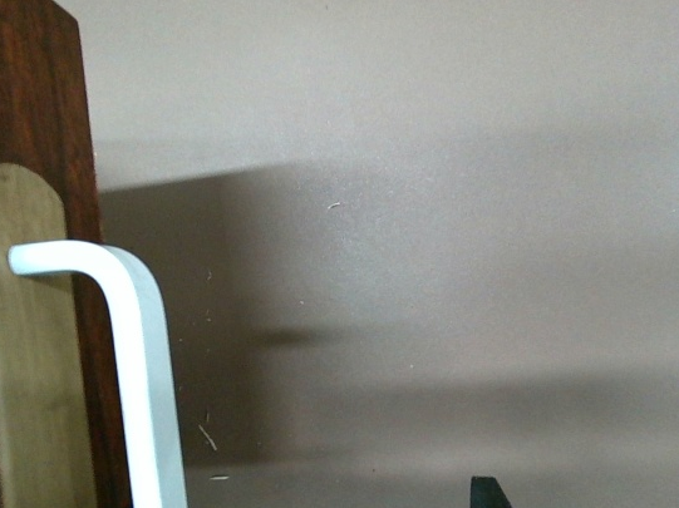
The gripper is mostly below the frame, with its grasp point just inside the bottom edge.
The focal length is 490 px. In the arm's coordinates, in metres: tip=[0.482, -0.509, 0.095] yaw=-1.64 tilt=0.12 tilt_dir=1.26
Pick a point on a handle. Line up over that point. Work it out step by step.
Handle: at (147, 400)
Going straight down, the gripper lands at: (362, 406)
Gap right in the picture ≈ -0.033 m
Gap up in the picture ≈ 0.043 m
Picture right, in the arm's axes = (cos(yaw), sin(yaw)) = (cos(-1.64), sin(-1.64)) = (-0.069, -0.998)
Picture up, in the arm's axes = (-sin(yaw), cos(yaw)) = (0.998, -0.069)
Move = gap right · picture right + gap up · picture up = -0.033 · (-0.069, -0.998) + 0.043 · (0.998, -0.069) = (0.045, 0.030) m
Target = tip + move = (0.482, -0.509) + (0.045, 0.030) = (0.527, -0.479) m
Length of the move = √(0.045² + 0.030²) = 0.054 m
Lined up to begin with (within 0.02 m)? 0.054 ≥ 0.02, so no
